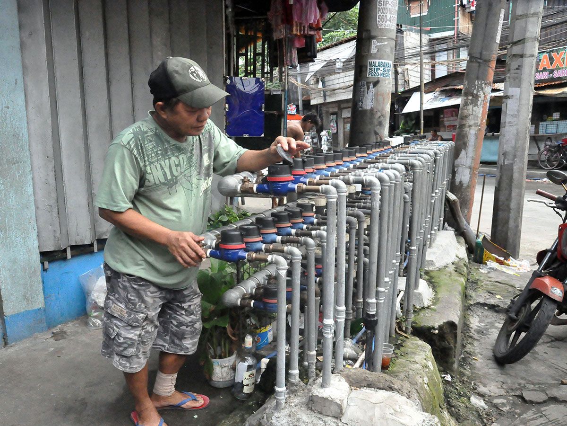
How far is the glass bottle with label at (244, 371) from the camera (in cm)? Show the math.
Opposite edges: (250, 334), (241, 400)
Real span ≈ 37.4 cm
Span in pixels = √((250 − 241)² + (400 − 334)²) = 67 px
Focal length ≈ 440 px
Distance from the camera = focal length × real span / span in pixels = 440 × 37.4 / 67 = 245.6 cm
